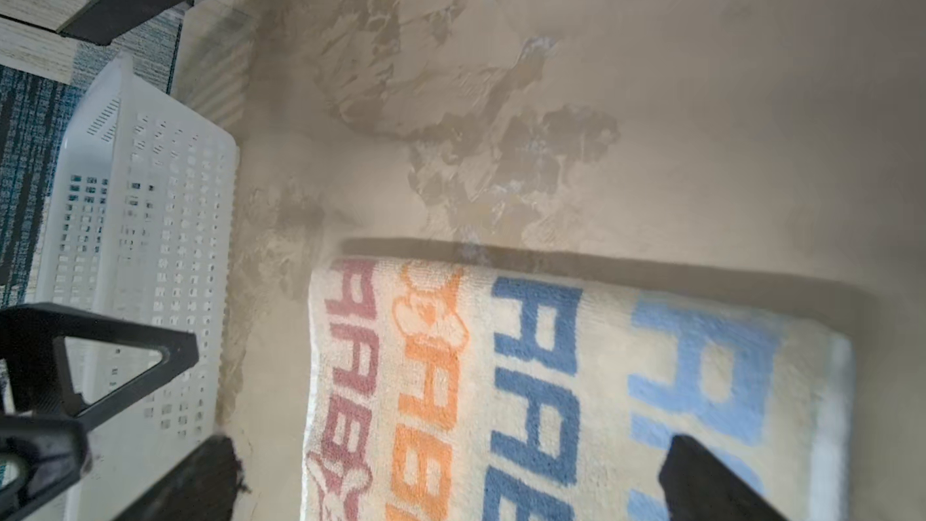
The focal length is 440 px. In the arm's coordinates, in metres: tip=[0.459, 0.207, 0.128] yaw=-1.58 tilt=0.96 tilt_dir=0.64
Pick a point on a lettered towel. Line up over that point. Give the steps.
Lettered towel: pixel (503, 395)
Spot straight below the gripper: (624, 405)
Gap right in the picture ≈ -0.058 m
Gap up in the picture ≈ -0.001 m
Picture right, in the arm's axes = (cos(yaw), sin(yaw)) = (cos(-1.58), sin(-1.58)) = (-0.009, -1.000)
Picture up, in the arm's axes = (-sin(yaw), cos(yaw)) = (1.000, -0.009)
Move = gap right × picture right + gap up × picture up = -0.058 × (-0.009, -1.000) + (-0.001) × (1.000, -0.009) = (0.000, 0.058) m
New position = tip + move = (0.459, 0.207) + (0.000, 0.058) = (0.459, 0.265) m
Length of the move = √(0.000² + 0.058²) = 0.058 m
Lined up before the move (within 0.02 m)? 0.058 ≥ 0.02, so no
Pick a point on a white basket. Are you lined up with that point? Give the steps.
White basket: pixel (141, 198)
Spot straight below the gripper: (624, 405)
Gap right in the picture ≈ -0.325 m
Gap up in the picture ≈ 0.121 m
Picture right, in the arm's axes = (cos(yaw), sin(yaw)) = (cos(-1.58), sin(-1.58)) = (-0.009, -1.000)
Picture up, in the arm's axes = (-sin(yaw), cos(yaw)) = (1.000, -0.009)
Move = gap right × picture right + gap up × picture up = -0.325 × (-0.009, -1.000) + 0.121 × (1.000, -0.009) = (0.124, 0.324) m
New position = tip + move = (0.459, 0.207) + (0.124, 0.324) = (0.583, 0.531) m
Length of the move = √(0.124² + 0.324²) = 0.347 m
Lined up (within 0.02 m)? 0.347 ≥ 0.02, so no
